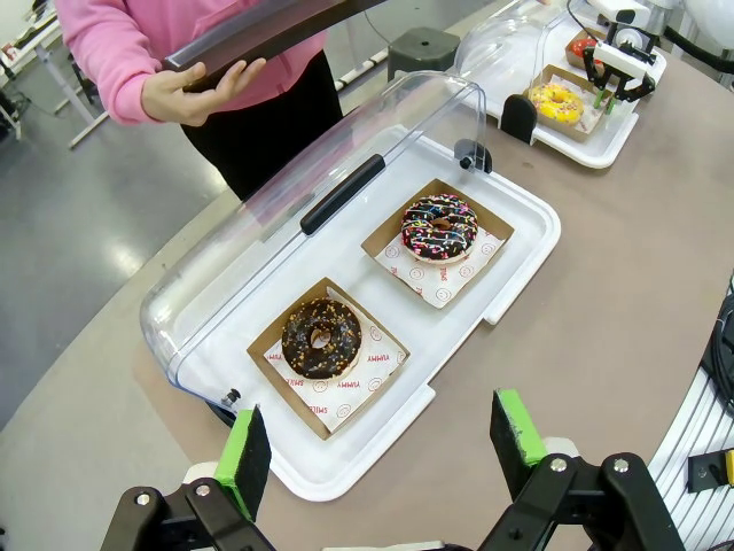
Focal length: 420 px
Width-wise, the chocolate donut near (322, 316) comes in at 91 millimeters.
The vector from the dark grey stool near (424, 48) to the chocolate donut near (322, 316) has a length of 1501 millimeters.
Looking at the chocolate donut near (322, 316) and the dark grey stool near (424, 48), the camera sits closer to the chocolate donut.
